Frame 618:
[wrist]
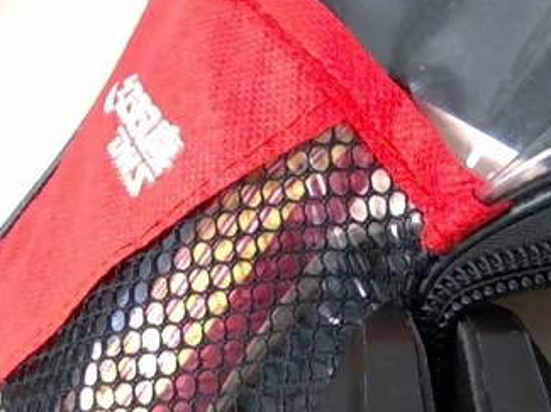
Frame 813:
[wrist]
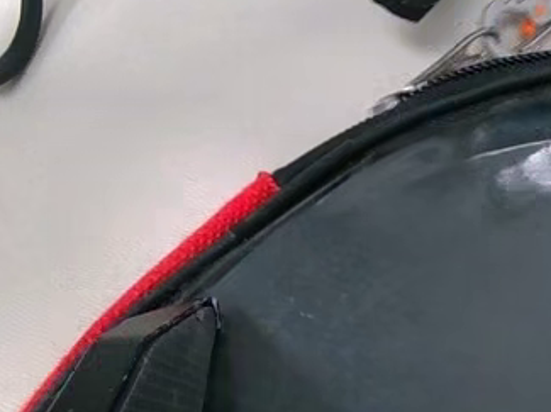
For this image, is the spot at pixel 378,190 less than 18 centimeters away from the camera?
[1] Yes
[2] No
[1] Yes
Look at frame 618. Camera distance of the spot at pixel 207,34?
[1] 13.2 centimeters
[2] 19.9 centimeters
[1] 13.2 centimeters
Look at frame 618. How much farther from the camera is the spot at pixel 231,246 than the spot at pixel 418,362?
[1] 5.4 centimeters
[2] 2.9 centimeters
[1] 5.4 centimeters
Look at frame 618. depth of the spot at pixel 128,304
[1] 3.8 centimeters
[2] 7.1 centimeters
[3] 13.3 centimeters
[3] 13.3 centimeters
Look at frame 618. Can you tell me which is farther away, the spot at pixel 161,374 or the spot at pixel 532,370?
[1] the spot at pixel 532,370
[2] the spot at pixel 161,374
[2] the spot at pixel 161,374
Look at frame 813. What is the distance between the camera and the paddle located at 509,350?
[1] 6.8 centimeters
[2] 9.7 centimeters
[2] 9.7 centimeters
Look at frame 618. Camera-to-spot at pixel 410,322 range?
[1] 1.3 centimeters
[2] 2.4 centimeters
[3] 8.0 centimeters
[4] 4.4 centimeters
[3] 8.0 centimeters
